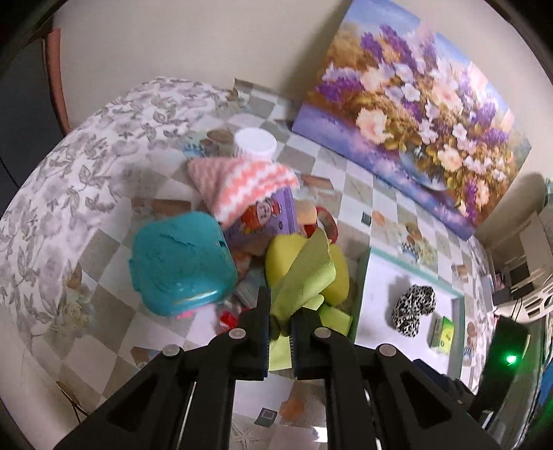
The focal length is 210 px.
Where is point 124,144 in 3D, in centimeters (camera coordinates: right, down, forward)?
(-28.7, -17.7, 29.8)

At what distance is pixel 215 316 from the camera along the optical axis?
224 mm

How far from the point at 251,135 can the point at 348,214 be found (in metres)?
0.21

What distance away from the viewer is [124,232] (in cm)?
23.4

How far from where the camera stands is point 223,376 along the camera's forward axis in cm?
5.6

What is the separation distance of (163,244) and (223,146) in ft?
0.84

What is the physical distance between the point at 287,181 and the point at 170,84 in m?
0.51

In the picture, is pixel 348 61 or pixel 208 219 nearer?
pixel 208 219

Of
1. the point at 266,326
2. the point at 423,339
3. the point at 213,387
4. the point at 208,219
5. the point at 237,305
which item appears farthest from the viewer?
the point at 423,339

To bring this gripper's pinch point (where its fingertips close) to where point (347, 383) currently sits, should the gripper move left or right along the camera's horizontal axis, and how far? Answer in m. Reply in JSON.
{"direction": "right", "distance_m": 0.022}

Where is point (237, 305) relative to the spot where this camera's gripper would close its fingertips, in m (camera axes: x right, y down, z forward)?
(-0.044, 0.045, 0.107)

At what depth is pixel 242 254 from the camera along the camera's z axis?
250 millimetres

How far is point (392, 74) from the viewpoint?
28.0 cm

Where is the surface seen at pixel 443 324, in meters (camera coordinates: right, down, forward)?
(0.303, 0.156, 0.270)

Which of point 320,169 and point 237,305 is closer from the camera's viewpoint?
point 237,305

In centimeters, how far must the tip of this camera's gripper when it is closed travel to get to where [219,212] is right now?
9.8

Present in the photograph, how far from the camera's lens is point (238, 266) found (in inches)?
9.73

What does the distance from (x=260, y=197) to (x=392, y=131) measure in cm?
34.1

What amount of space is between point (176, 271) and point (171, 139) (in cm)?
29.9

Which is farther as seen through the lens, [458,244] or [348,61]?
[458,244]

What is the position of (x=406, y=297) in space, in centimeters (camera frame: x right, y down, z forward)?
(19.8, 9.0, 26.8)

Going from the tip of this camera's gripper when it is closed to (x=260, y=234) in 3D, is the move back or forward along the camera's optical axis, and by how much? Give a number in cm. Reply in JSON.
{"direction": "forward", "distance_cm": 10.8}

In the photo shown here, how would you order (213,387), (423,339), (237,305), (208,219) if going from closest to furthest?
(213,387) → (208,219) → (237,305) → (423,339)

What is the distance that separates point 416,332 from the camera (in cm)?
24.7

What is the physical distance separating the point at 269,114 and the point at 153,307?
18.15 inches

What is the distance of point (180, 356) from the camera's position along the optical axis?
0.210 ft

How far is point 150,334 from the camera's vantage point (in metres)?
0.19
